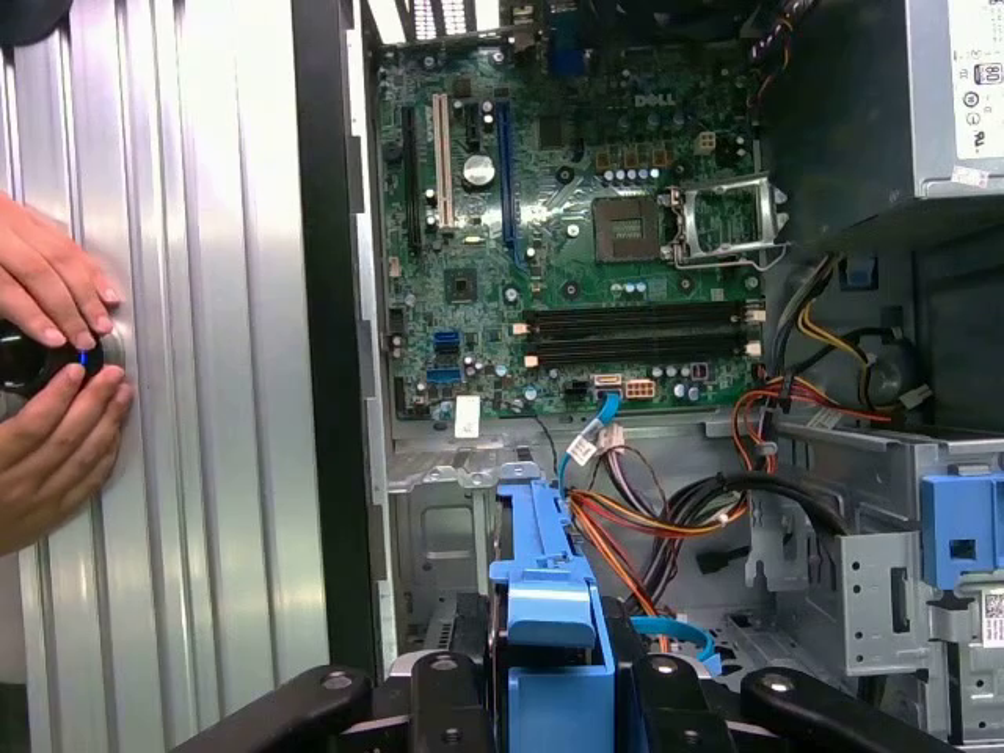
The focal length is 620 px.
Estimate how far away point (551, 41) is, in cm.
38.0
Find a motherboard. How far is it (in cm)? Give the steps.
Location: (542, 294)
Endpoints: (565, 73), (575, 410)
Size in the image = √((575 - 565)² + (410 - 73)²) = 337 px
Physical size ≈ 22.1 cm
Distance from the camera = focal length × physical size / size in the image = 620 × 22.1 / 337 = 40.7 cm
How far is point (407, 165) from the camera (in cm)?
40.1
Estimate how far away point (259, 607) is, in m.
0.428
